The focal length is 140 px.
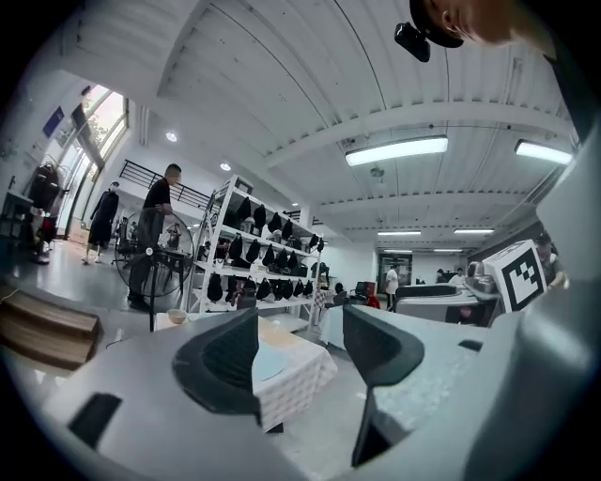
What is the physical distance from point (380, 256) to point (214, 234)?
6395 mm

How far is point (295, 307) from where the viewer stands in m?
2.932

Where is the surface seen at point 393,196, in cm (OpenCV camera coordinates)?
(203.2, -91.7, 274.9)

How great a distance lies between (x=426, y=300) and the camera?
0.130 metres

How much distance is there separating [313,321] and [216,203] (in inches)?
111.29

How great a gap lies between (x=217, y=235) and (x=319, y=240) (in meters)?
1.877

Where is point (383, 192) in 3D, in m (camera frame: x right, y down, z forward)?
(1.743, -0.986, 2.706)

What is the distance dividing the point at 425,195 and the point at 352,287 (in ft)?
14.424

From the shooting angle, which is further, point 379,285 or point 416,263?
point 379,285

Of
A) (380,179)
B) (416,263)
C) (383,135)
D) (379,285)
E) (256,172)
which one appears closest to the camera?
(383,135)

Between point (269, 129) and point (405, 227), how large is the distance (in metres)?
4.675

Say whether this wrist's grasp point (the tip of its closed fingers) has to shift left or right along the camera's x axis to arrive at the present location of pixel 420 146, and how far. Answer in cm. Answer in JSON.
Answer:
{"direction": "right", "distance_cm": 127.9}

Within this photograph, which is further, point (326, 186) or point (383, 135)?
point (326, 186)

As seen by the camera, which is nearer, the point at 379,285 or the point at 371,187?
the point at 371,187

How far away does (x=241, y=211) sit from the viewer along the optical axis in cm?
145.2

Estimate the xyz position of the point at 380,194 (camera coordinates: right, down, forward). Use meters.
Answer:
(1.743, -0.959, 2.829)

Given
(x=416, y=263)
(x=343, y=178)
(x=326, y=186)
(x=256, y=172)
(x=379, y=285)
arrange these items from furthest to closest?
(x=379, y=285) > (x=416, y=263) > (x=326, y=186) > (x=343, y=178) > (x=256, y=172)

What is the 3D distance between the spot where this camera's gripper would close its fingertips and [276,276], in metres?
1.834

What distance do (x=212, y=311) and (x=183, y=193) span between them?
640.1 centimetres

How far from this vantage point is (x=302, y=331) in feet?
8.080

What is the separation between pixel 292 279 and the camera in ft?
6.924

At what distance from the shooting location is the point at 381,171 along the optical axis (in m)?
1.664

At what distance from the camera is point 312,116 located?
1.440 m

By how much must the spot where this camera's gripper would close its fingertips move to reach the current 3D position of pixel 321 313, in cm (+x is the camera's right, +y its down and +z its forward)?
(46.7, 173.5, 302.8)

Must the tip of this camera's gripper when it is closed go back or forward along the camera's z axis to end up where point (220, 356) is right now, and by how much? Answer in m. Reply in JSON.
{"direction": "back", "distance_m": 0.062}

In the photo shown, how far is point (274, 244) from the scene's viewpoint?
72.55 inches

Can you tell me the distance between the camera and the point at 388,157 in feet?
4.630
